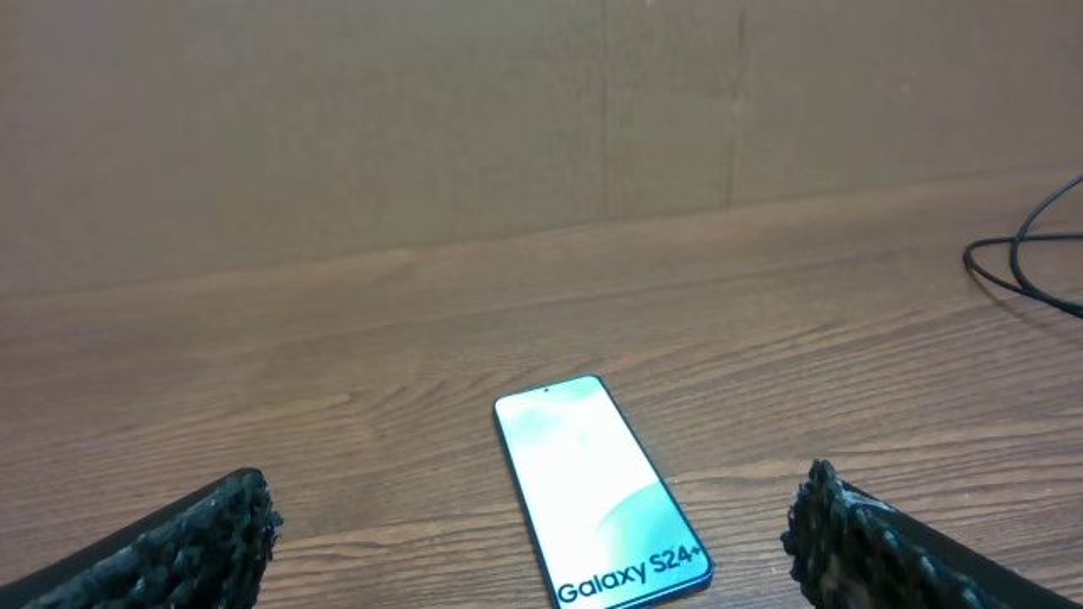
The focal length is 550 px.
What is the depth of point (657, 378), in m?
0.379
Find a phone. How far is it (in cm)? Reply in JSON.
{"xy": [621, 552], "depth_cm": 25.9}
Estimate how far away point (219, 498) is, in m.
0.081
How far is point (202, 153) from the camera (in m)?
0.519
